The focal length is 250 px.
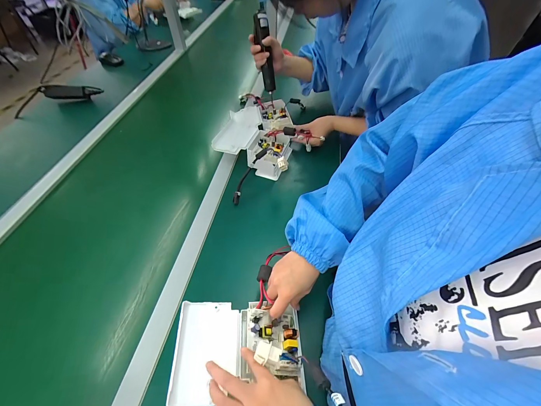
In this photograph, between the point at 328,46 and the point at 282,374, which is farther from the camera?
the point at 328,46

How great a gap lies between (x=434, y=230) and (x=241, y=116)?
0.683m

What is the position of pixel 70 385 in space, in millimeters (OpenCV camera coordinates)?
(-626, 573, 772)

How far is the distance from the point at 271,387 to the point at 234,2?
2767 millimetres

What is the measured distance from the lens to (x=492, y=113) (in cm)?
20.7

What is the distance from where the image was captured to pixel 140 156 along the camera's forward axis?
1.787 meters

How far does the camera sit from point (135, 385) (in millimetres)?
388

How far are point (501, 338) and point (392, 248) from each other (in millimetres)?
99

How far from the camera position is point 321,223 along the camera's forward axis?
368 mm

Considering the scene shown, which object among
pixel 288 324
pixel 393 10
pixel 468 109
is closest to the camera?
pixel 468 109

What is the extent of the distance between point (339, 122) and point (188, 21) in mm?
1206

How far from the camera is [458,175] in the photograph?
8.52 inches

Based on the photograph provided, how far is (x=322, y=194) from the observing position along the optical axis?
1.587 feet

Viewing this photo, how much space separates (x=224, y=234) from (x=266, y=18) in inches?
24.27

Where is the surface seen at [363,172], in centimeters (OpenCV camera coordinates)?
(13.9, -4.5, 36.9)

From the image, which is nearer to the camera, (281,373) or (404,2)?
(281,373)

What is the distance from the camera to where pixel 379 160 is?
1.181 feet

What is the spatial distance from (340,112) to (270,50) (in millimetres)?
269

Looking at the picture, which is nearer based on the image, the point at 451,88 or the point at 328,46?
the point at 451,88

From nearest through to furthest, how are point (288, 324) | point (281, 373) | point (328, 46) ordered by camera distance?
point (281, 373) → point (288, 324) → point (328, 46)

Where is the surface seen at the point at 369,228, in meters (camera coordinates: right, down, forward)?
(0.113, 0.029, 0.281)

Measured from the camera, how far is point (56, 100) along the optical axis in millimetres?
856

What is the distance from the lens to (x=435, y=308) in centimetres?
18.4
